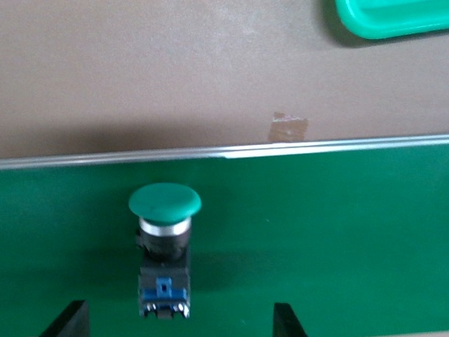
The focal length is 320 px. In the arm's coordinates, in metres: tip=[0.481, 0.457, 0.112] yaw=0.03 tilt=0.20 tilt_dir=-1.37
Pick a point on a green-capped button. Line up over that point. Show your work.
Green-capped button: pixel (163, 244)
Where the gripper would land: (184, 298)
Error right in the image ~ -0.011 m
Error up in the image ~ 0.026 m
Image right, in the arm's axes = (cos(yaw), sin(yaw)) = (cos(0.03), sin(0.03)) = (1.000, 0.030)
Image up, in the arm's axes = (-sin(yaw), cos(yaw)) = (-0.030, 1.000)
Move = error right * image right + error up * image up = -0.011 * (1.000, 0.030) + 0.026 * (-0.030, 1.000) = (-0.012, 0.026) m
New position = tip + move = (0.481, 0.457) + (-0.012, 0.026) = (0.469, 0.483) m
Distance to move = sqrt((-0.012)**2 + 0.026**2) = 0.029 m
Lined up before moving (within 0.02 m)? 0.029 >= 0.02, so no
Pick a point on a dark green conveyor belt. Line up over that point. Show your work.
Dark green conveyor belt: pixel (333, 244)
Where the gripper would land: (184, 298)
Error right in the image ~ 0.099 m
Error up in the image ~ 0.011 m
Image right, in the arm's axes = (cos(yaw), sin(yaw)) = (cos(0.03), sin(0.03)) = (1.000, 0.030)
Image up, in the arm's axes = (-sin(yaw), cos(yaw)) = (-0.030, 1.000)
Move = error right * image right + error up * image up = 0.099 * (1.000, 0.030) + 0.011 * (-0.030, 1.000) = (0.099, 0.014) m
New position = tip + move = (0.481, 0.457) + (0.099, 0.014) = (0.580, 0.471) m
Distance to move = sqrt(0.099**2 + 0.014**2) = 0.100 m
Lined up before moving (within 0.02 m)? 0.100 >= 0.02, so no
